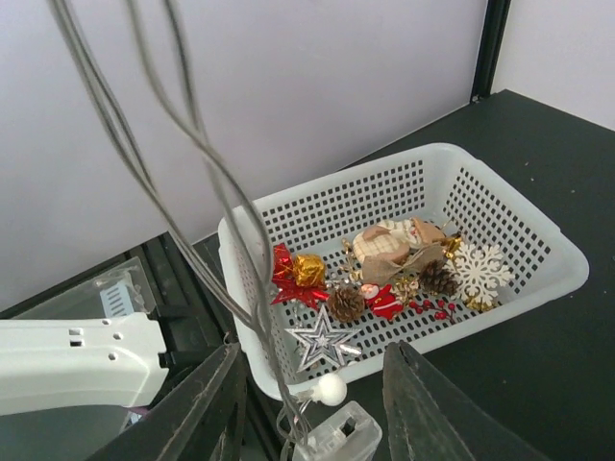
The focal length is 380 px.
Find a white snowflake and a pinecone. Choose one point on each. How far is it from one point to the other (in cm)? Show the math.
White snowflake: pixel (479, 269), depth ≈ 46.8 cm
Pinecone: pixel (344, 303), depth ≈ 45.4 cm
Gap across the image ≈ 17.4 cm
Depth gap = 46.8 - 45.4 = 1.4 cm
Total distance = √(gap across the image² + depth gap²) = √(17.4² + 1.4²) = 17.5 cm
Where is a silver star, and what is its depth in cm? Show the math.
Pixel: (323, 341)
Edges: (302, 344), (359, 328)
Size in pixels = √((359 - 302)² + (344 - 328)²) = 59 px
Real size ≈ 7.1 cm
Distance = focal length × real size / size in pixels = 380 × 7.1 / 59 = 45.7 cm
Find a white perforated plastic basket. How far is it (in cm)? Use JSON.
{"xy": [436, 182], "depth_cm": 54.4}
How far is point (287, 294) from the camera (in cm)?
48.4
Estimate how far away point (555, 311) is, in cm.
44.6
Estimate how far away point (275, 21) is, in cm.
52.5
